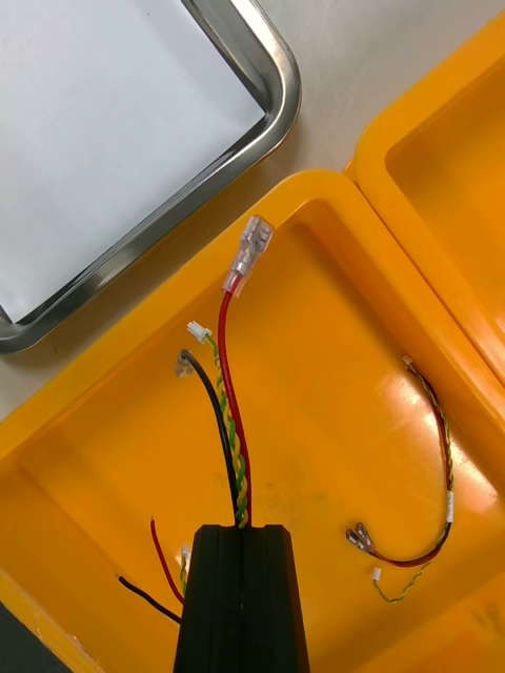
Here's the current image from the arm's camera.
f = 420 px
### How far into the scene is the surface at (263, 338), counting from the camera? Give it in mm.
282 millimeters

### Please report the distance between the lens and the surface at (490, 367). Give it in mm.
218 millimeters

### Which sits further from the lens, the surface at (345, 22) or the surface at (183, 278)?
the surface at (345, 22)

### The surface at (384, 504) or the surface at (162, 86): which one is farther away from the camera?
the surface at (384, 504)

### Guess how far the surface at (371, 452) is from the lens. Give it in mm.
294 millimeters

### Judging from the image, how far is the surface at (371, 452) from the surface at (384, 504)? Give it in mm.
42 millimeters

